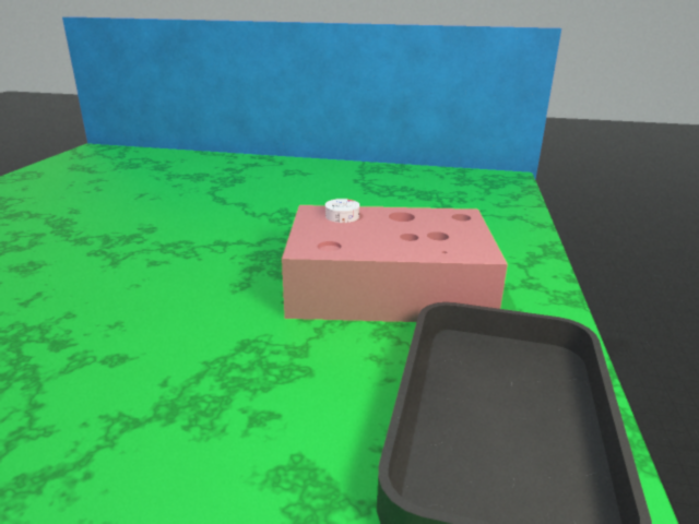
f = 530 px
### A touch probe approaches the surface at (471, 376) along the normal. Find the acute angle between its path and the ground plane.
90°

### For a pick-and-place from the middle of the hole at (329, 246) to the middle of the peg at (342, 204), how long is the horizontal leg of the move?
8.2 cm

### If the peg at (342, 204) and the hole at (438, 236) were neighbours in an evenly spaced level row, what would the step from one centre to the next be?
11.2 cm

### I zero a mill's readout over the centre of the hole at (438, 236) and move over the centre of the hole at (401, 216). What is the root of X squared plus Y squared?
6.2 cm

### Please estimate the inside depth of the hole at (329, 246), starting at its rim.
0.5 cm

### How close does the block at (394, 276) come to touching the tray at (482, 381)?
1.0 cm

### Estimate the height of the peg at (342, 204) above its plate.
1.3 cm

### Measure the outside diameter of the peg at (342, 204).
3.8 cm

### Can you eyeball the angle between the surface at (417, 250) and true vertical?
90°

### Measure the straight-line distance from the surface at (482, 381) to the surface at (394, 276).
12.4 cm

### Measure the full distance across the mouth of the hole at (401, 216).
2.9 cm

